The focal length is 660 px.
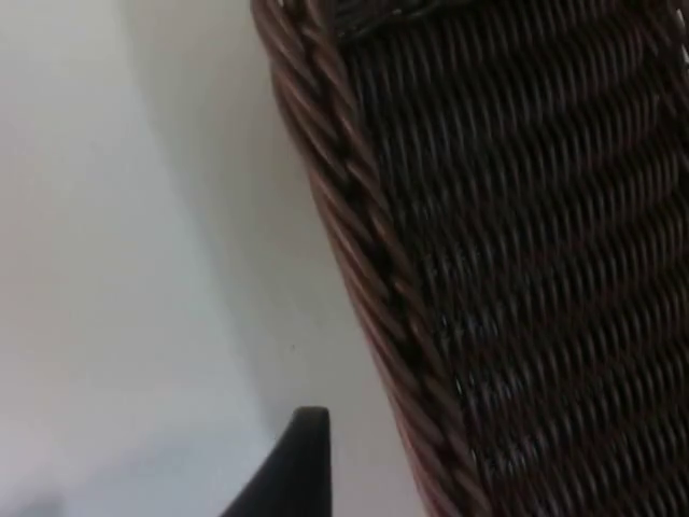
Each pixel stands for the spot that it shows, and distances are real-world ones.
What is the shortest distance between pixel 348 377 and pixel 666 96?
0.17 m

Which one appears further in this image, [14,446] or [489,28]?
[489,28]

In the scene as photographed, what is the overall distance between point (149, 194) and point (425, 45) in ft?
0.35

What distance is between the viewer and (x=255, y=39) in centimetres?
21.9

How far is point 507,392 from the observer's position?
23.2 centimetres

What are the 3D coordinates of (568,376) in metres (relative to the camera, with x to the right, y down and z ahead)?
(0.079, 0.038, 0.238)

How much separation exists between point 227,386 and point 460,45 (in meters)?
0.14

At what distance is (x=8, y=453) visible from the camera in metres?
0.19

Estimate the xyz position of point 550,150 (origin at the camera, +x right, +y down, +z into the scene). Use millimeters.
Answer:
(73, -44, 240)

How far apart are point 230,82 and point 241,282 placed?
0.07m

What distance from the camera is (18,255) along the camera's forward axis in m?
0.19

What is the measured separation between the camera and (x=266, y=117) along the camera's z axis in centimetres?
21.9

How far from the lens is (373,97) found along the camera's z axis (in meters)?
0.22

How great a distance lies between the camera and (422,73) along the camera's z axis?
22.7 centimetres

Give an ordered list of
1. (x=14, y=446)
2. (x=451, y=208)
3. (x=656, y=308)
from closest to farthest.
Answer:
1. (x=14, y=446)
2. (x=451, y=208)
3. (x=656, y=308)

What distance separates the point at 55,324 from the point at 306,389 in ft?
0.26

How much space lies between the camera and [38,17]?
19.9 centimetres

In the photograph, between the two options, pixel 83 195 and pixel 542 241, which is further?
pixel 542 241

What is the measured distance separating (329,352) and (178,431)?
0.177 ft

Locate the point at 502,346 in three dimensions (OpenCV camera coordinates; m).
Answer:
(0.054, 0.026, 0.231)

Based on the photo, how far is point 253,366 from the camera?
0.21 m

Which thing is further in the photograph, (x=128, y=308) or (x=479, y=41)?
(x=479, y=41)

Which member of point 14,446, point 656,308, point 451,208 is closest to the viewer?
point 14,446
